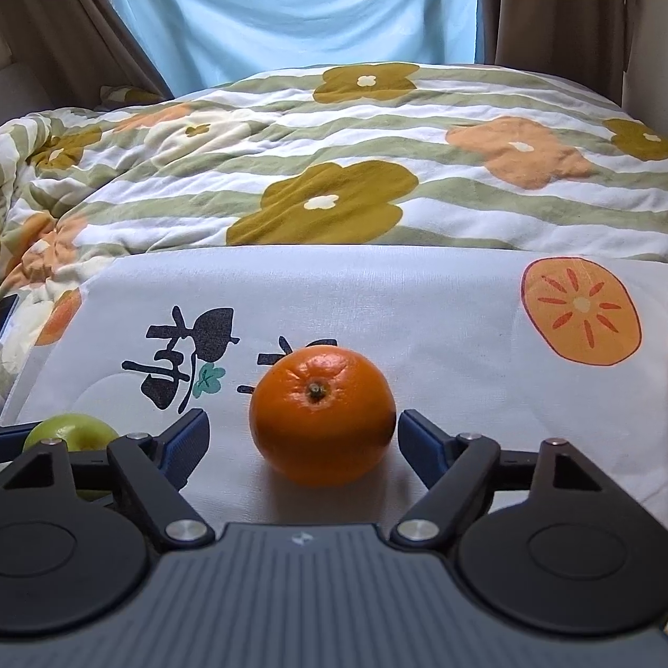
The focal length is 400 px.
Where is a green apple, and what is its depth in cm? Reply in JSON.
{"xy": [84, 432], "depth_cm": 15.0}
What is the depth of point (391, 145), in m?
0.652
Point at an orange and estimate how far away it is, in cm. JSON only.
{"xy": [322, 409], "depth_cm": 13.7}
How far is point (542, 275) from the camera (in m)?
0.207
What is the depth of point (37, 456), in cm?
7.4
